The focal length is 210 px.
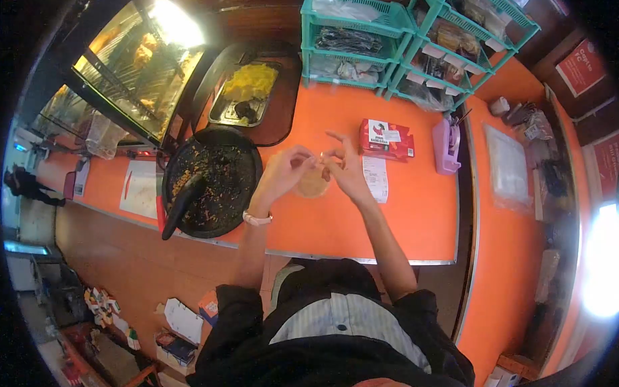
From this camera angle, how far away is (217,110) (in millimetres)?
653

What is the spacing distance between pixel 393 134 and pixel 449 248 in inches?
18.51

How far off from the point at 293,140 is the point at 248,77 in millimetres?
318

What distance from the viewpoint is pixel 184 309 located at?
1.222 metres

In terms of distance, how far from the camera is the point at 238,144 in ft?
2.010

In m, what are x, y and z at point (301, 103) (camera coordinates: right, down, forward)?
(-0.029, -0.303, 0.649)

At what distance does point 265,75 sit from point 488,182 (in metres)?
0.896

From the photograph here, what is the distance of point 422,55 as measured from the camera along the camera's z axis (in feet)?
1.733

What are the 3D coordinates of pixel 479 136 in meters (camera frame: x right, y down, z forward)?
(0.655, -0.231, 0.572)

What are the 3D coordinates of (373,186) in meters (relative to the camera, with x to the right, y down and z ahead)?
(0.193, -0.024, 0.608)

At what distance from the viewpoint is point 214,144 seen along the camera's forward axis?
60.7 cm

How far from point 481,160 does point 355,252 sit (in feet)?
1.946

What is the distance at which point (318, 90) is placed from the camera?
66.2 cm

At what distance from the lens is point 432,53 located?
42.6 cm

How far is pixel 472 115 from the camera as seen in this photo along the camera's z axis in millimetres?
599

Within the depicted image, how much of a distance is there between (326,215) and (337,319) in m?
0.437

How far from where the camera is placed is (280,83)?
656mm
